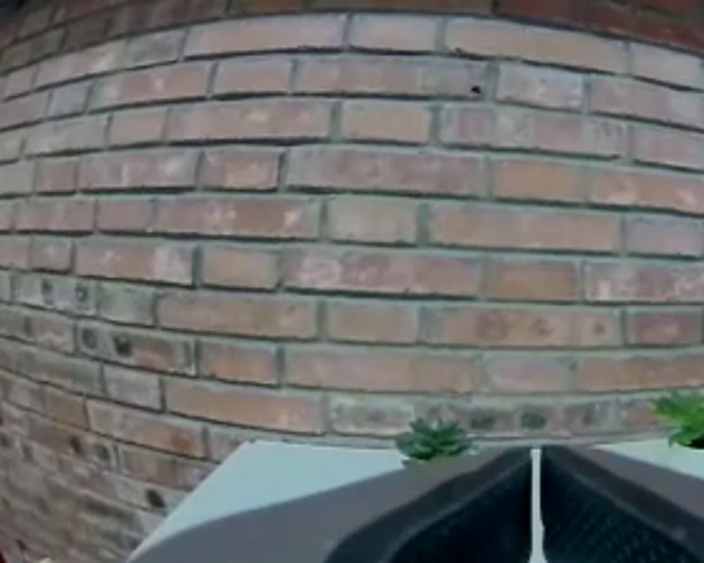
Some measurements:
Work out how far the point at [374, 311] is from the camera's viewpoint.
Roughly 0.450 m.
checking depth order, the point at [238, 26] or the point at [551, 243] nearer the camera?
The closer one is the point at [551, 243].
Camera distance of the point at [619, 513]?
Approximately 0.059 m.
